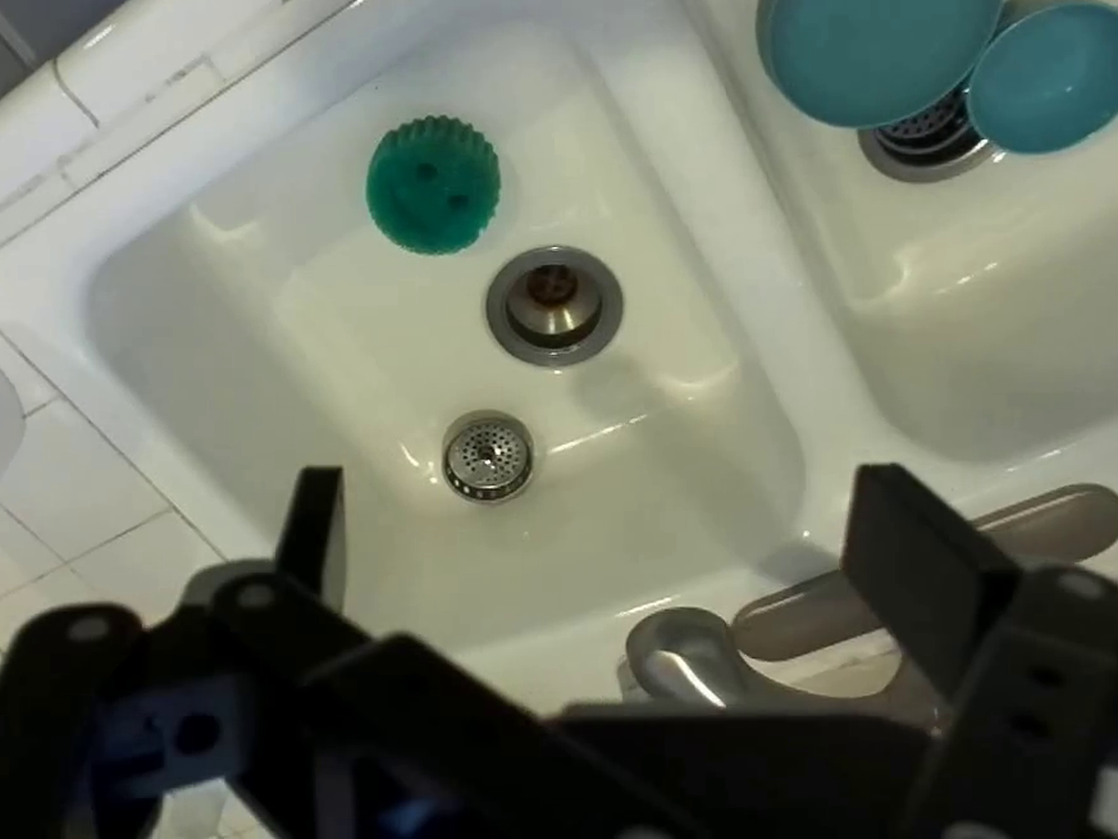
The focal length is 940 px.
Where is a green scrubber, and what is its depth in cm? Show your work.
Location: (436, 185)
Edge pixels: (419, 254), (447, 116)
Apparent size = sqrt((447 - 419)**2 + (254 - 116)**2) = 141 px
Real size ~ 10.3 cm
Distance = focal length * real size / apparent size = 940 * 10.3 / 141 = 68.7 cm
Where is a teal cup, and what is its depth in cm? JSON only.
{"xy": [1057, 76], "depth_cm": 61.9}
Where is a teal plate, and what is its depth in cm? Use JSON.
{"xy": [888, 18], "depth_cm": 61.0}
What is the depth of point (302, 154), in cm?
71.6
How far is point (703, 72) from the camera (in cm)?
50.9
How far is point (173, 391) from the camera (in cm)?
65.3
